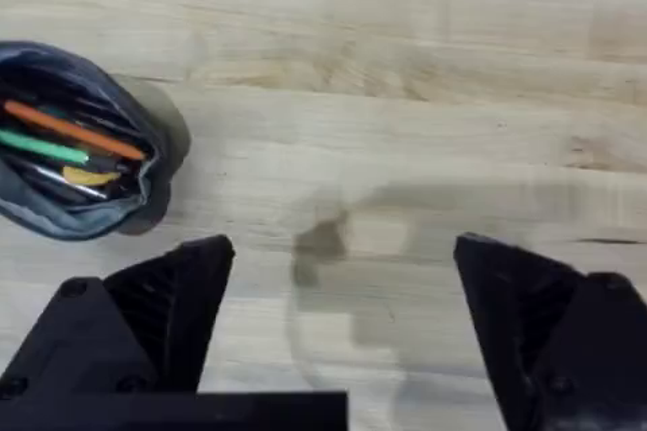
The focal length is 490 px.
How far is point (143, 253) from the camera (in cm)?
41.8
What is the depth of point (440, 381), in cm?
40.7
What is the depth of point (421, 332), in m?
0.409
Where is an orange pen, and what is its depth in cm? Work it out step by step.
Pixel: (20, 111)
Endpoints: (1, 103), (145, 158)
Apparent size = √((145 − 1)² + (158 − 103)²) = 154 px
True size ≈ 12.0 cm
Distance from the camera = focal length × true size ÷ apparent size = 490 × 12.0 ÷ 154 = 38.2 cm
